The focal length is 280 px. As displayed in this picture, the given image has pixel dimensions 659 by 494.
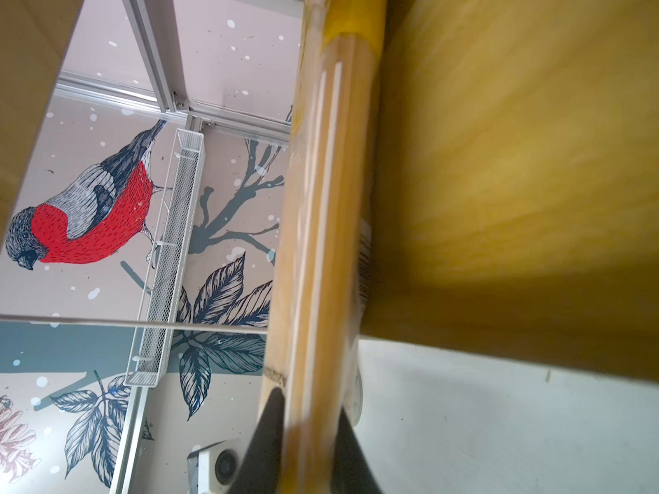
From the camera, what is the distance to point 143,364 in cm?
48.1

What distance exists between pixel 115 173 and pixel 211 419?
1.755 ft

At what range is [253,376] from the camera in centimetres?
59.4

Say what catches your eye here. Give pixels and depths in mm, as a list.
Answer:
- pack [312,256]: 69 mm

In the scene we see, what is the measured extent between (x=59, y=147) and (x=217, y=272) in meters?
0.416

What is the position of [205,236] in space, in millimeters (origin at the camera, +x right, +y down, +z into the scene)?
(-285, -23, 609)

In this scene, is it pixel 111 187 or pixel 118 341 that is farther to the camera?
pixel 111 187

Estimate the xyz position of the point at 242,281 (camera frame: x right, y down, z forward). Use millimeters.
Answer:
(-201, 74, 621)

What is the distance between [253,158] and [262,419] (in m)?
0.674

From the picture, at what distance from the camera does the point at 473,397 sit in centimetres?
25.8

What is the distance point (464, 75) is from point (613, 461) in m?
0.220

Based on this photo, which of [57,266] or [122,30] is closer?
[122,30]

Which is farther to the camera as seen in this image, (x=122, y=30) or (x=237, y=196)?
(x=237, y=196)

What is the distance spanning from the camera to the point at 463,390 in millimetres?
269

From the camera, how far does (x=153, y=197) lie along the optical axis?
1.921 feet

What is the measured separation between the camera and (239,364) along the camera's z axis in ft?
1.932

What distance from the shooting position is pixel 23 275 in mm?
484

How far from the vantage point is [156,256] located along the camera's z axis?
1.869ft
